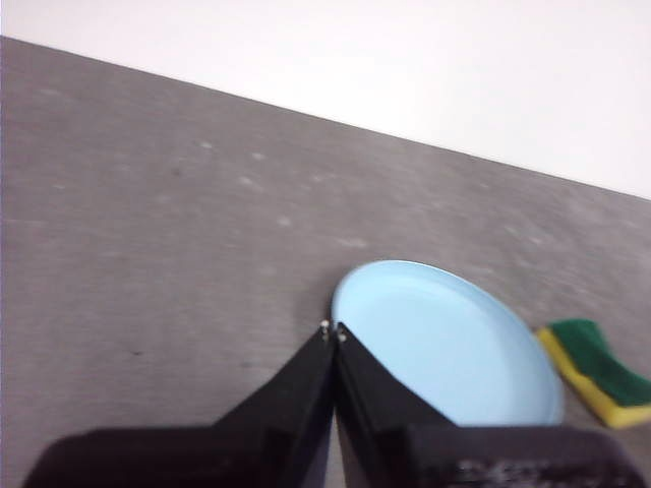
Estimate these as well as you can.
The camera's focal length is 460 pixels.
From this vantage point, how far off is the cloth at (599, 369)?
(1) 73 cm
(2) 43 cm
2
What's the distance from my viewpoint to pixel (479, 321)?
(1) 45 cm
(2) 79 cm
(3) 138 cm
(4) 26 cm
1
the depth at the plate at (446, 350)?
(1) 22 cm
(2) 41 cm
2
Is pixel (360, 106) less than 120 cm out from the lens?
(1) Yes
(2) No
1
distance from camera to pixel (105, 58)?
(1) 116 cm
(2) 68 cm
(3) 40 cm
2
